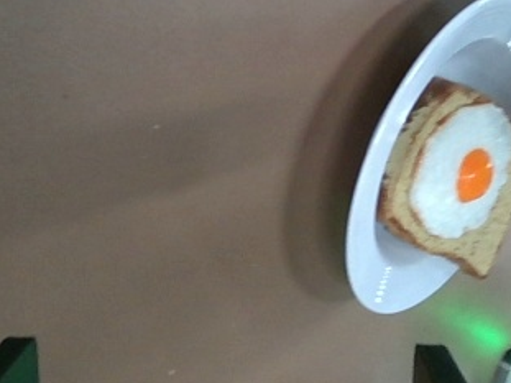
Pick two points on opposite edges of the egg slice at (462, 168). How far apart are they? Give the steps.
True span: about 9.0 cm
Edges: (430, 232), (494, 105)
Span in the image = sqrt((494 - 430)^2 + (232 - 105)^2) = 142 px
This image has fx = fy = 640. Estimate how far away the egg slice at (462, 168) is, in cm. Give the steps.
Distance from the camera = focal length * true span / span in the image = 640 * 9.0 / 142 = 40.6 cm
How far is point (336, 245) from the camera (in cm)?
40.3
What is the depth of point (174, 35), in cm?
25.2
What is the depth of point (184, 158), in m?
0.281
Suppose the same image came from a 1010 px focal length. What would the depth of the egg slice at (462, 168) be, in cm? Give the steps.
Distance from the camera = focal length * true span / span in the image = 1010 * 9.0 / 142 = 64.0 cm
